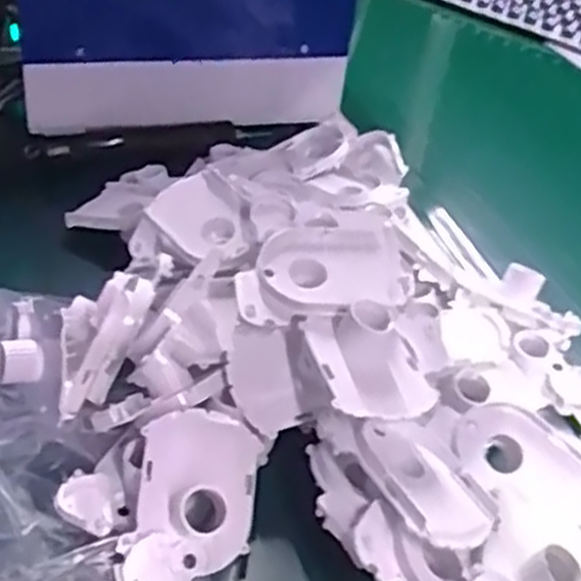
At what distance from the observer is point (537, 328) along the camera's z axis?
1.946ft

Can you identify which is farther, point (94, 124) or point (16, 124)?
point (16, 124)

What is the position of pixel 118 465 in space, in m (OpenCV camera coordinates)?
(-0.102, 0.103, 0.478)

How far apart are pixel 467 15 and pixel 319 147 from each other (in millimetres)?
559

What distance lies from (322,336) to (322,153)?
1.111 ft

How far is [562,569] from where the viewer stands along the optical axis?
43.5 centimetres

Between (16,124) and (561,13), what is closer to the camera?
(16,124)

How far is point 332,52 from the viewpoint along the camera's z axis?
0.788m

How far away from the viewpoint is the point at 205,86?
0.762 metres

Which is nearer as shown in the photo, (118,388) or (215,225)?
(118,388)

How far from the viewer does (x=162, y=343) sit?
1.460 feet

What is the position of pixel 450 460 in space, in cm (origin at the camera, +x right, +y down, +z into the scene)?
(9.5, 10.1, 49.6)

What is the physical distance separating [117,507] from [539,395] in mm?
298

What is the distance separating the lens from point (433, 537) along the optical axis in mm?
422

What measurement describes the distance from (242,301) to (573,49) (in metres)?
0.832

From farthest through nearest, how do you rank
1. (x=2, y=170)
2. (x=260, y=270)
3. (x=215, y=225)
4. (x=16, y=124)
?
1. (x=16, y=124)
2. (x=2, y=170)
3. (x=215, y=225)
4. (x=260, y=270)

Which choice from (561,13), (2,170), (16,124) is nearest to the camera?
(2,170)

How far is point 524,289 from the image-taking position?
61.1 centimetres

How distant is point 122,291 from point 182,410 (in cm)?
8.5

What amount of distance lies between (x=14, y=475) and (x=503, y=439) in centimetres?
29.9

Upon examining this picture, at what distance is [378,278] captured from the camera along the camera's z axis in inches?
19.97

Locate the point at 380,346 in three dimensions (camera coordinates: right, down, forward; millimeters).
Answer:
(51, 32, 469)

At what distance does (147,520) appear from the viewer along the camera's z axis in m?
0.441
